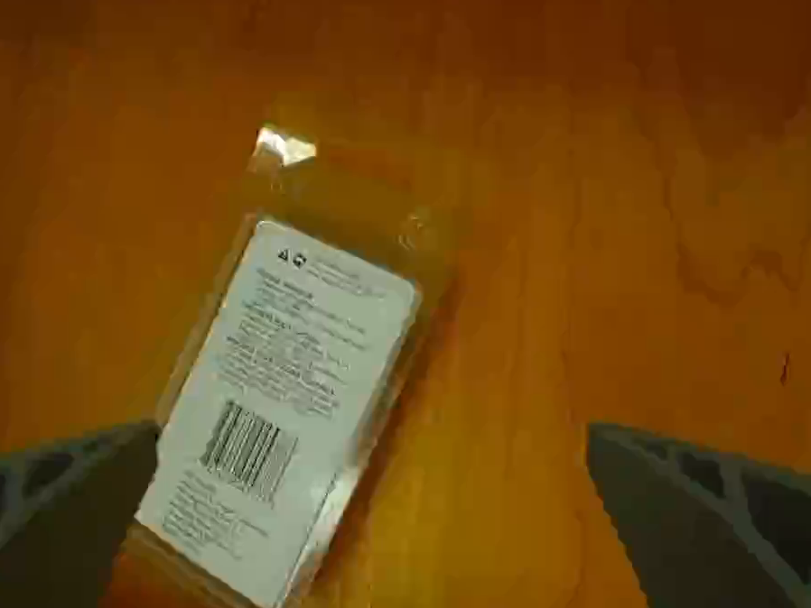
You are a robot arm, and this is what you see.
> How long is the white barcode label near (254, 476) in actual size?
About 9.8 cm
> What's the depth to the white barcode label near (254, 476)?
About 24.2 cm
